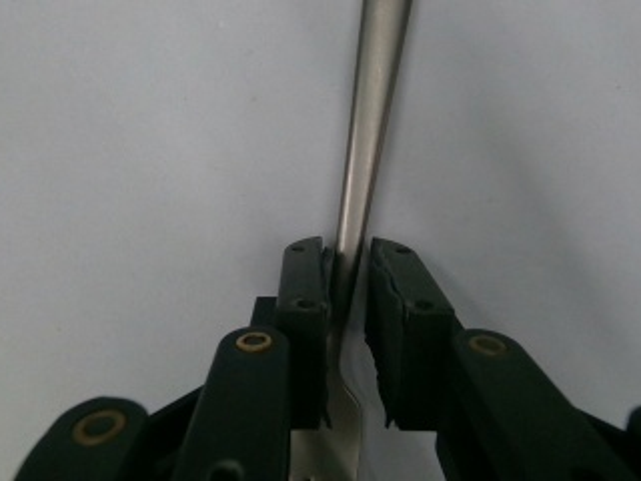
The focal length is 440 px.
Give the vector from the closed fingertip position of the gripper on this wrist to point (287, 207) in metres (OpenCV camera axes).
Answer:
(-0.012, -0.015, -0.005)

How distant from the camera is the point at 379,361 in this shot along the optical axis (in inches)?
3.17

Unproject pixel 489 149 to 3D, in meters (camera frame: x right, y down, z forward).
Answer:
(0.042, -0.023, 0.109)

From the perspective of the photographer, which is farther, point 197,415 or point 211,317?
point 211,317

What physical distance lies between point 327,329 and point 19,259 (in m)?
0.085

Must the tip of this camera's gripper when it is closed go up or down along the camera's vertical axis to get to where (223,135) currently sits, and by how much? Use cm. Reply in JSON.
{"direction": "up", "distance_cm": 3.3}

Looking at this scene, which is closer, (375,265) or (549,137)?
(375,265)

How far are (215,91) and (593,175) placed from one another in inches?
3.79

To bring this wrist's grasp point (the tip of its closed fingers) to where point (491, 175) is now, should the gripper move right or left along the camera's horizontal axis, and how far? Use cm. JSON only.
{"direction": "right", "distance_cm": 3.8}

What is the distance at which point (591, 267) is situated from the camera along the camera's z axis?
0.111 m

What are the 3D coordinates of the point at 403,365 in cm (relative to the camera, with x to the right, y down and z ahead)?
(1.3, 2.0, 7.0)

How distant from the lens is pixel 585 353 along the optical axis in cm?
11.1

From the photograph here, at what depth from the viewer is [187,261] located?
0.107m

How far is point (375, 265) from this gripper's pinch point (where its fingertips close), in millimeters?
27

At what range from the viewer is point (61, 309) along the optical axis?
0.349 ft

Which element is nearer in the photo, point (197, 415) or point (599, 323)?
point (197, 415)

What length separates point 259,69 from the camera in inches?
4.22

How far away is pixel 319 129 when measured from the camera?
4.25 inches

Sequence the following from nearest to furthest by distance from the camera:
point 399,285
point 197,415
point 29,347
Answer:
1. point 197,415
2. point 399,285
3. point 29,347

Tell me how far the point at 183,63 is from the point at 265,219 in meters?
0.044

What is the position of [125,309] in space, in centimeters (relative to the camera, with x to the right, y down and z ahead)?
(-4.9, 1.7, 10.7)

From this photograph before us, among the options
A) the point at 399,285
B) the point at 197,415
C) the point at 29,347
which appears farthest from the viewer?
the point at 29,347

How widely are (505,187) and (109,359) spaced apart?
0.108 m

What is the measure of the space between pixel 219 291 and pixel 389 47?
0.073 metres

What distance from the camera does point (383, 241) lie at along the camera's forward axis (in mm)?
99

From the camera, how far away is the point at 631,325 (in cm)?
11.1

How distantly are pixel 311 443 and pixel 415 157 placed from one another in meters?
0.070
